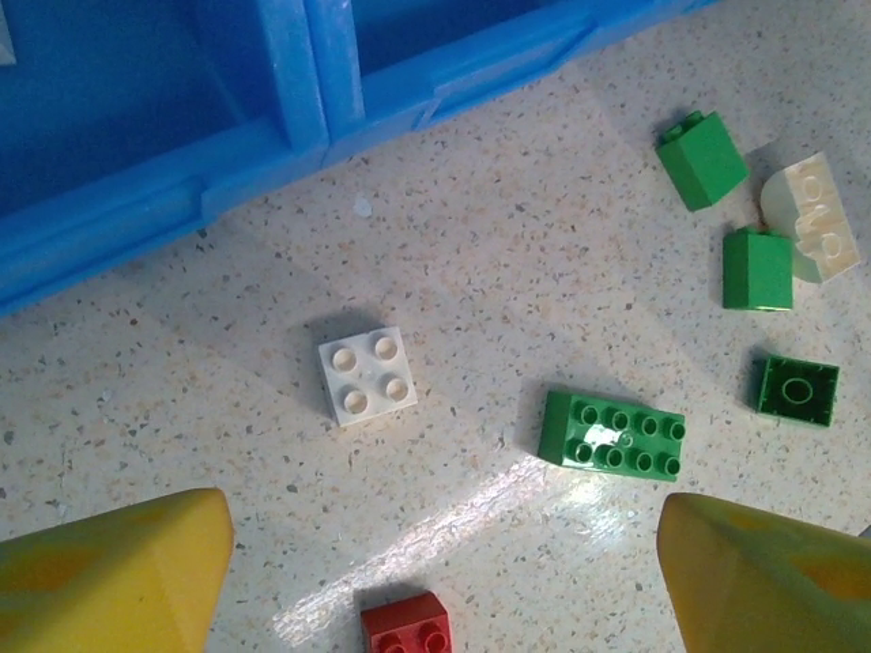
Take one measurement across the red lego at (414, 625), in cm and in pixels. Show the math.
True span ≈ 3.2 cm
Edge pixels: (365, 631), (448, 621)
Span in pixels = √((448 − 365)² + (631 − 621)²) = 84 px
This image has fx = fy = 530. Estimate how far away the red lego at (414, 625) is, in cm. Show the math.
Depth = focal length × true span / span in pixels = 530 × 3.2 / 84 = 20.2 cm
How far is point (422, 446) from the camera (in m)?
0.23
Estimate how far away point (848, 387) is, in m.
0.31
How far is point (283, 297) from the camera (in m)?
0.21
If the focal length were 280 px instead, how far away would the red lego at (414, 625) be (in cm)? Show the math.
Depth = focal length × true span / span in pixels = 280 × 3.2 / 84 = 10.7 cm
